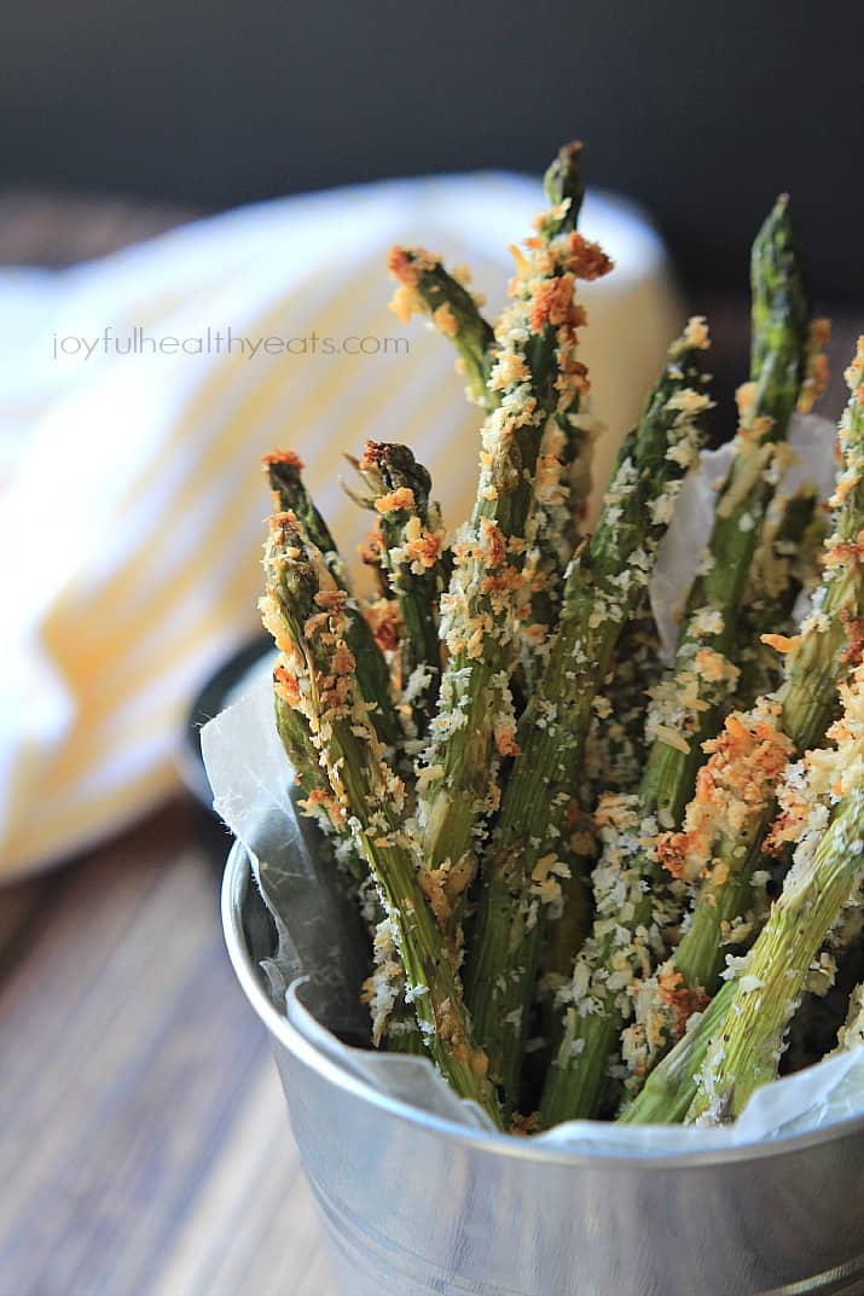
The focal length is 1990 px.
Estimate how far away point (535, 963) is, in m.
0.28
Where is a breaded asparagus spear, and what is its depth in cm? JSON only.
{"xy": [500, 550], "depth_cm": 27.1}
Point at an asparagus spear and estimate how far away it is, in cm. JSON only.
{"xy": [684, 716], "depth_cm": 28.4}
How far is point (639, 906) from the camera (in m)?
0.28
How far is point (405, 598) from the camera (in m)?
0.28
